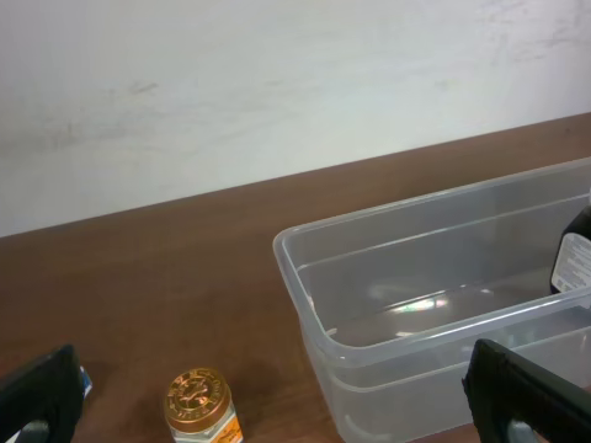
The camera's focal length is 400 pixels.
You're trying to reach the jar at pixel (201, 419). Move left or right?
Left.
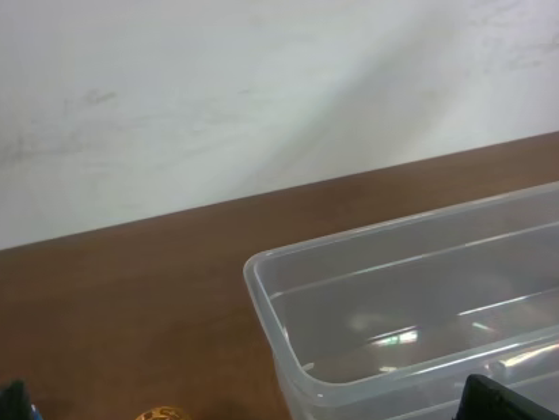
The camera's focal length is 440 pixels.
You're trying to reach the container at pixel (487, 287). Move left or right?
Right.
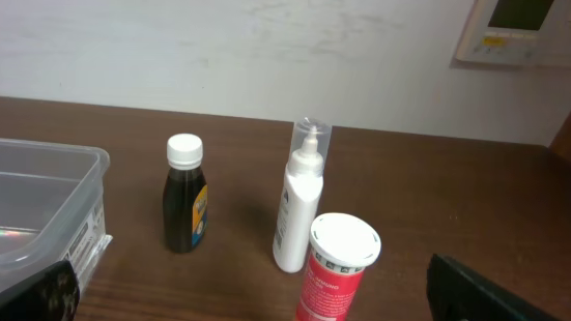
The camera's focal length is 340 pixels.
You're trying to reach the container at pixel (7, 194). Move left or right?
Left.
